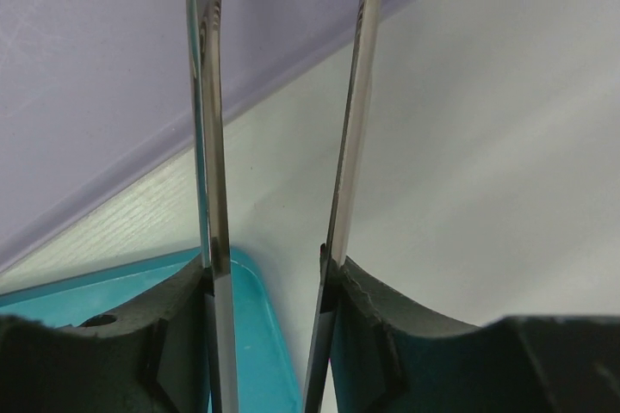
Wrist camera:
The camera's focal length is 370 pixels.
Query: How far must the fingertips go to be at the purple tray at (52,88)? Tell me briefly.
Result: Measured at the fingertips, my distance to the purple tray at (52,88) is 10.4 cm.
